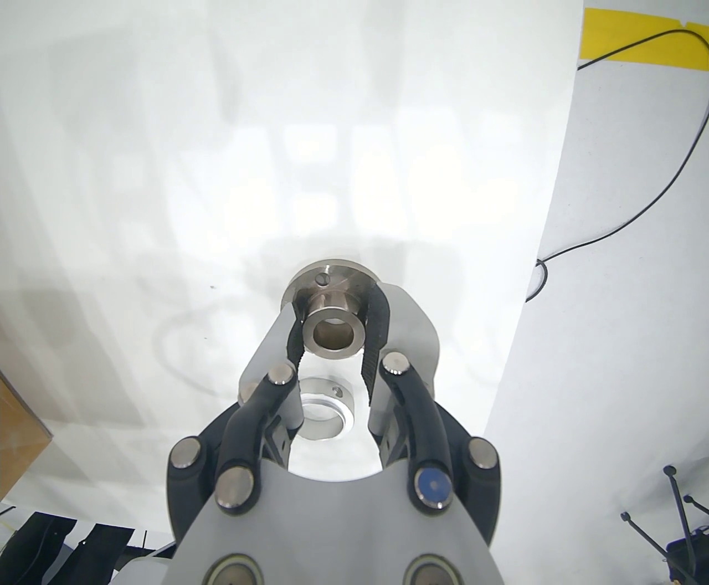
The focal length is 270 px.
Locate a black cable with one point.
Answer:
[637,216]

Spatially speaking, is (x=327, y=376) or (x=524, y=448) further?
(x=524, y=448)

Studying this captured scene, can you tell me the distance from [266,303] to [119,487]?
0.30 metres

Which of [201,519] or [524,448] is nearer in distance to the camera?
[201,519]

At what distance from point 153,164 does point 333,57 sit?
3.37 inches

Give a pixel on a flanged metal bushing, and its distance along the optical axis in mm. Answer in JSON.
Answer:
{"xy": [330, 326], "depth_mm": 123}

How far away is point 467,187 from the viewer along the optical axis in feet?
0.36

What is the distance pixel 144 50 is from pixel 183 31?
0.02 meters

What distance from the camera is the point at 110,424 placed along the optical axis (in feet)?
0.67

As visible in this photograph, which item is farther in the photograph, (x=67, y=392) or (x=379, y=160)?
(x=67, y=392)

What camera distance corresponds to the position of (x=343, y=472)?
0.22 metres

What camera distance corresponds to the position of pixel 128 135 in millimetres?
105

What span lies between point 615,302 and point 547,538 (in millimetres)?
1521

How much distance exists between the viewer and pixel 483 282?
0.13 m

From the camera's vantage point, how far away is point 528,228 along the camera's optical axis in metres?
0.12

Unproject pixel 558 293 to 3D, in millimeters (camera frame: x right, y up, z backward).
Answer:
(623, -6, -771)

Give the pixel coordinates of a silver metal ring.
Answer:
(324, 409)

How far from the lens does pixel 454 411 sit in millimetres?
176

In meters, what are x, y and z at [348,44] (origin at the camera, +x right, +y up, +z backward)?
(0.000, 0.087, -0.089)

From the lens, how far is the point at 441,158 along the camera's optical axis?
10.5 cm
